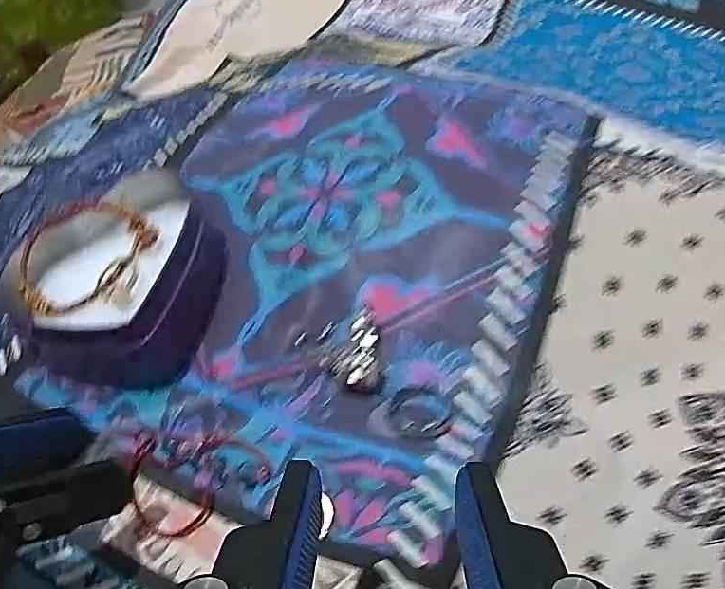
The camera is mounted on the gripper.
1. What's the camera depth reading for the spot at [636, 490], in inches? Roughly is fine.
7
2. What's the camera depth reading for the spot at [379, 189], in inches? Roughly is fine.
10
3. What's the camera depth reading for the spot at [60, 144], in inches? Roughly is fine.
17
